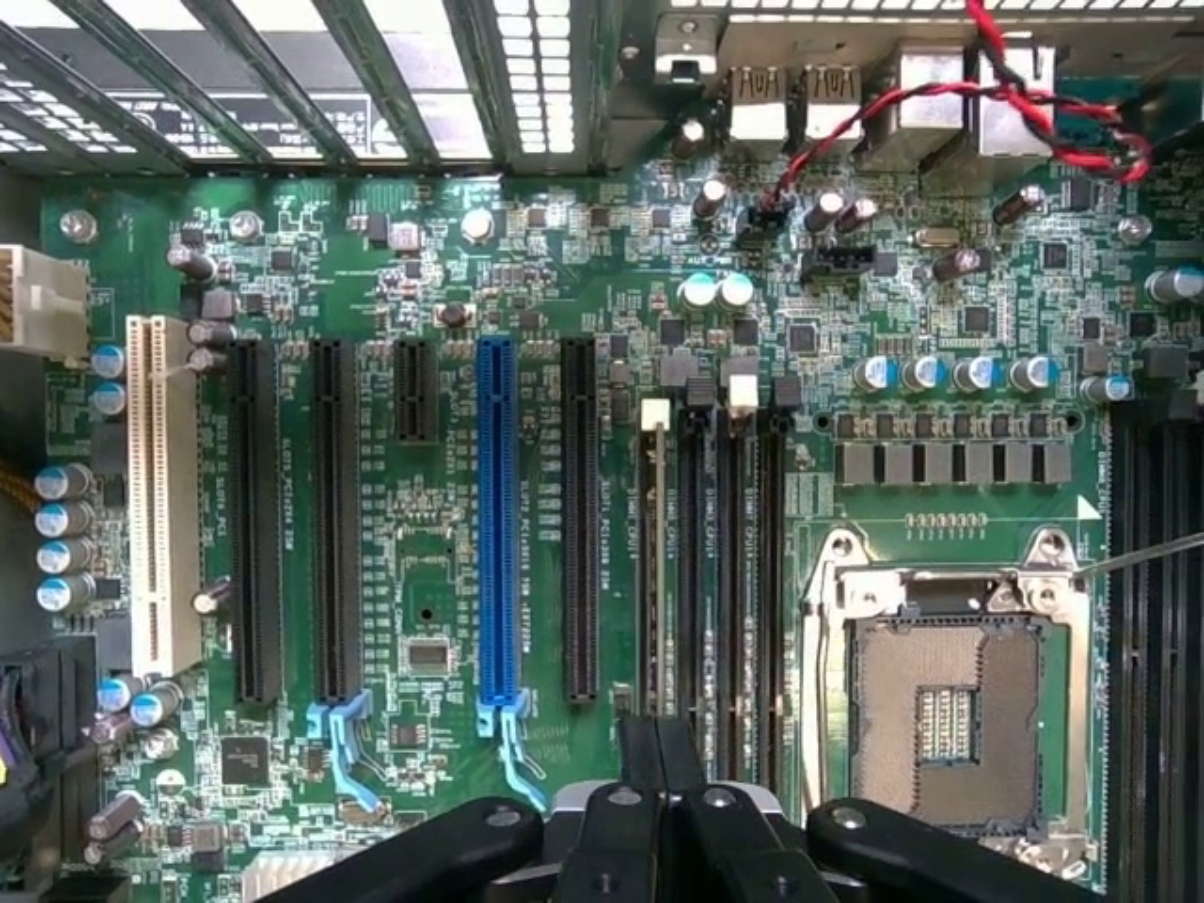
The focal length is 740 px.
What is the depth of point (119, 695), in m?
0.183
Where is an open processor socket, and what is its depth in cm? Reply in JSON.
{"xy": [945, 702], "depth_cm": 19.5}
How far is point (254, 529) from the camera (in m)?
0.184
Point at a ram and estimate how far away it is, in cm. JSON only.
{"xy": [653, 567], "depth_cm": 19.2}
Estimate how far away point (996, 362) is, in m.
0.186
